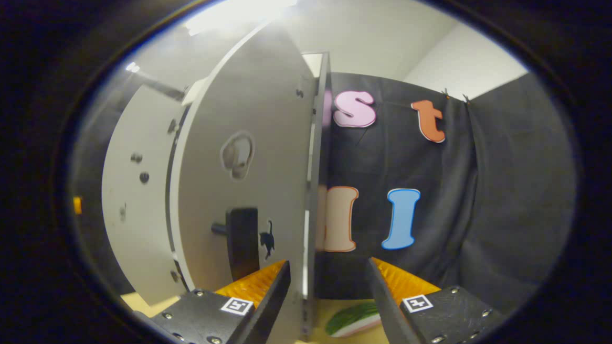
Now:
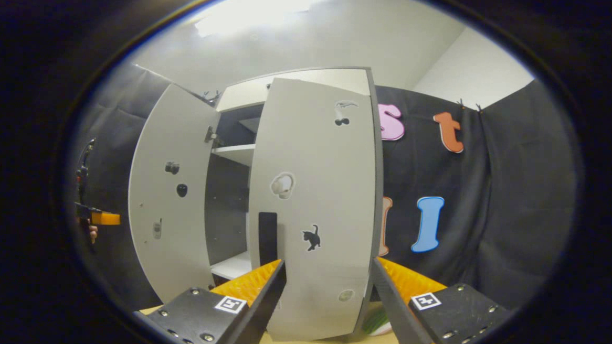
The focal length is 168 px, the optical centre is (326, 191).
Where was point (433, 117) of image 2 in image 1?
[411, 105]
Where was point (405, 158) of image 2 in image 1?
[376, 146]
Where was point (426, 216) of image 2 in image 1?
[399, 210]
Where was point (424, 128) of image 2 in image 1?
[399, 115]
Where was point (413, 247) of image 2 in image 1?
[384, 244]
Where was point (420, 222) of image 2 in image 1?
[391, 216]
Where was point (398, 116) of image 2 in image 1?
[369, 103]
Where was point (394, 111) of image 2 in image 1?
[366, 98]
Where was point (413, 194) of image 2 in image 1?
[383, 185]
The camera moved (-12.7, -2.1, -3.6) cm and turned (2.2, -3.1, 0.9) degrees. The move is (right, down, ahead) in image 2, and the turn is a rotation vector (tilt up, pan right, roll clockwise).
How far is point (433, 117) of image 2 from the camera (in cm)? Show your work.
In image 1: (411, 105)
Lens distortion: too large to triangulate
Estimated depth ≈ 70.7 cm
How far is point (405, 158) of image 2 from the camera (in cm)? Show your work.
In image 1: (376, 146)
Lens distortion: too large to triangulate
Estimated depth ≈ 71.7 cm
